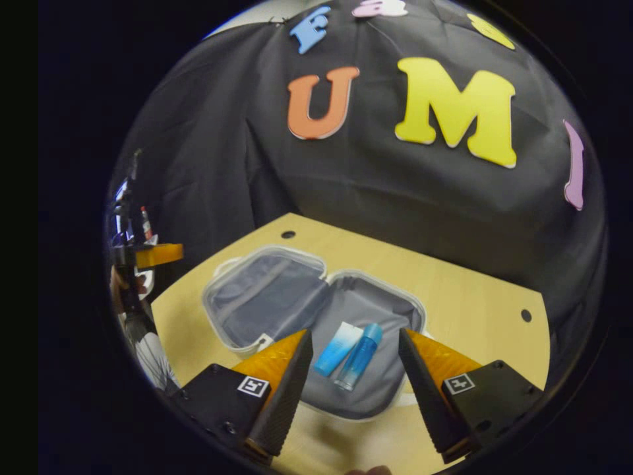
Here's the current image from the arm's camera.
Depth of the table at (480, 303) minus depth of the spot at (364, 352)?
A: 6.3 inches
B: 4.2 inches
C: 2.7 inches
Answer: B
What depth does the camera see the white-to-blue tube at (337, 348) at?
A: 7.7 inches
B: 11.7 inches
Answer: B
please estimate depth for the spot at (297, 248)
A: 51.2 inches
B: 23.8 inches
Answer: B
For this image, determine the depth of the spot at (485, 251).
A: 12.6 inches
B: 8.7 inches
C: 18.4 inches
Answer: C
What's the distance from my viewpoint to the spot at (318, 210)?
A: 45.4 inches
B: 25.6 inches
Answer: B
